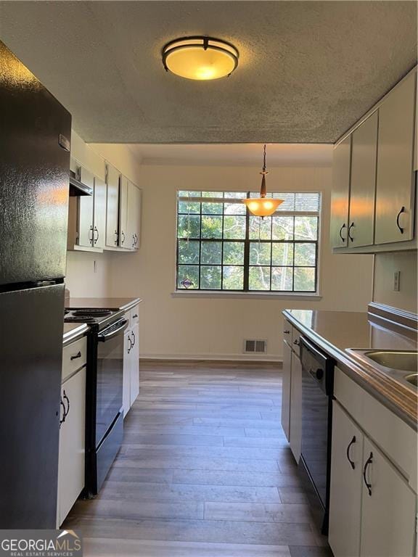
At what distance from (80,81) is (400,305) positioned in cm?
237

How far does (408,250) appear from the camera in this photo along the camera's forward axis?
1955 millimetres

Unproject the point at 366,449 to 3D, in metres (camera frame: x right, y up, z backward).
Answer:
(0.55, -0.59, -1.29)

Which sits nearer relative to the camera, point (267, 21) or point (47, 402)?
point (47, 402)

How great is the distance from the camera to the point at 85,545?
1.73 metres

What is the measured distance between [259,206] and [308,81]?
181cm

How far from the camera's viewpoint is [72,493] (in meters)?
1.86

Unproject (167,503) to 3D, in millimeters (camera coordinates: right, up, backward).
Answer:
(-232, -1251, -2059)

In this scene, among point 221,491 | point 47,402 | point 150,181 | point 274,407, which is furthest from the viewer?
point 150,181

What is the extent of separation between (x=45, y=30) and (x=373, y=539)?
230 centimetres

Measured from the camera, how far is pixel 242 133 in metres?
2.78

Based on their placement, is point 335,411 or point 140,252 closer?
point 335,411

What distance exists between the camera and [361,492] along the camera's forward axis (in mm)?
1313

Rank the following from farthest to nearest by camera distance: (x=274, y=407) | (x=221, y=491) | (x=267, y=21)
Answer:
(x=274, y=407)
(x=221, y=491)
(x=267, y=21)

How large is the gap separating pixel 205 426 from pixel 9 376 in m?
2.34

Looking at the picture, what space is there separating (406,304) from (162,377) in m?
2.85

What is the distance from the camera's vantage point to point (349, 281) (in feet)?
16.9

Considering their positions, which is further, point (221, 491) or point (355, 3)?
point (221, 491)

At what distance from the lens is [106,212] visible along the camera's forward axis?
354cm

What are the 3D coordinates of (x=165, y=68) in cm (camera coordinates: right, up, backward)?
(-22, 104, -184)

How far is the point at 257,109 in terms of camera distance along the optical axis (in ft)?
7.68

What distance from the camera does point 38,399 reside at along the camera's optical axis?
3.78 ft

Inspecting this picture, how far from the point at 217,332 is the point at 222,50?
13.0 feet
